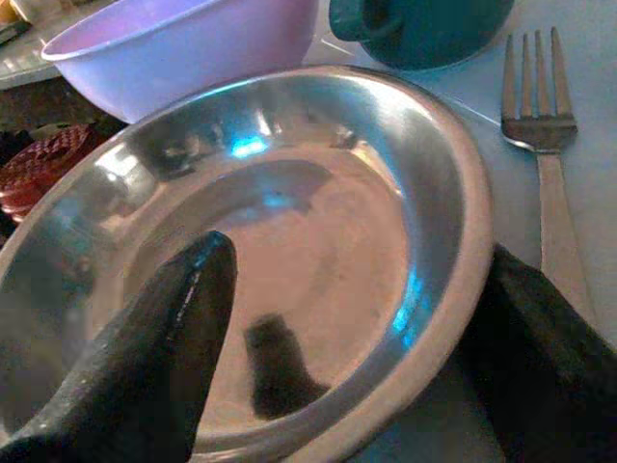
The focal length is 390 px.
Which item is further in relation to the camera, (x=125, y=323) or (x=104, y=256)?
(x=104, y=256)

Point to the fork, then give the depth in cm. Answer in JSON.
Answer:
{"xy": [546, 173], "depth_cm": 11.4}

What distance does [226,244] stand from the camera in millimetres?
105

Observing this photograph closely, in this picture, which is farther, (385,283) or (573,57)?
(573,57)

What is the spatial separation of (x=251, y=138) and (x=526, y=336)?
138 millimetres

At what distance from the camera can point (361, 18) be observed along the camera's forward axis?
145 mm

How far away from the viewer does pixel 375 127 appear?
0.141 metres

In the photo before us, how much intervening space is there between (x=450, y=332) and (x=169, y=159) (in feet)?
0.509

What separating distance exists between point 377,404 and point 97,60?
0.166 meters

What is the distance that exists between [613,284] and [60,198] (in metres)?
0.189

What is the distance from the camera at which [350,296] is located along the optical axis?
11.5 centimetres

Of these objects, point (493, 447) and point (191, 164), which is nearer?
point (493, 447)

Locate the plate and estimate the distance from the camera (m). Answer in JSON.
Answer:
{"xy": [319, 241], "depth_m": 0.134}

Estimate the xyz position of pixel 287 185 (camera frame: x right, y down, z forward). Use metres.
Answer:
(-0.008, -0.016, 0.158)

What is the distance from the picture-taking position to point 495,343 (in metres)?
0.072

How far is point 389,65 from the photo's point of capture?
0.573 feet

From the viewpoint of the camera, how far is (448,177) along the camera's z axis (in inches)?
3.98

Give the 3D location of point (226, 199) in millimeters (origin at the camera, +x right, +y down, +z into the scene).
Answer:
(-35, -11, 167)

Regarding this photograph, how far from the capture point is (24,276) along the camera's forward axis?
0.142 metres
